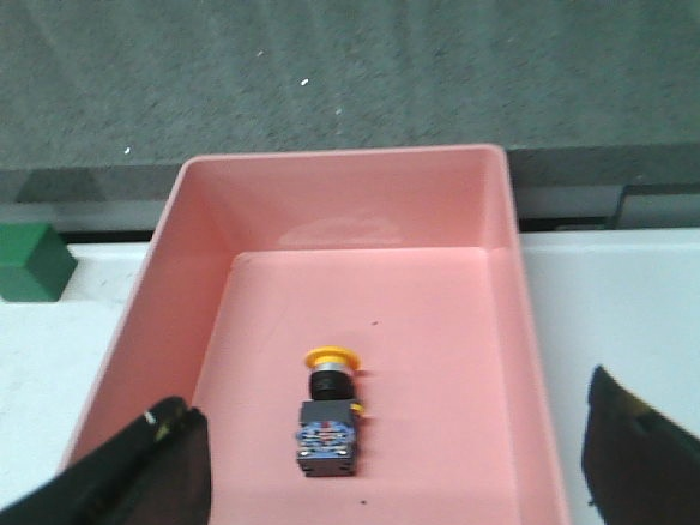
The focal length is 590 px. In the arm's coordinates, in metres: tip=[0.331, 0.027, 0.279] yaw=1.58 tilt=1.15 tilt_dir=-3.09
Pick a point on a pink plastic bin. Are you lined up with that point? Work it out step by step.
Pink plastic bin: at (376, 252)
Going straight down, the gripper lands: below the image
Offset right in the image ~ -0.031 m
Offset up in the image ~ 0.309 m
Image right, in the arm's axes = (cos(yaw), sin(yaw)) = (cos(1.58), sin(1.58)) = (-0.009, 1.000)
Image up, in the arm's axes = (-sin(yaw), cos(yaw)) = (-1.000, -0.009)
Move = offset right * image right + offset up * image up = -0.031 * (-0.009, 1.000) + 0.309 * (-1.000, -0.009) = (-0.309, -0.034) m
Goal = tip + move = (0.331, 0.027) + (-0.309, -0.034) = (0.022, -0.007) m
Length of the move = sqrt((-0.309)**2 + (-0.034)**2) = 0.311 m
Lined up (within 0.02 m)? 0.311 >= 0.02, so no
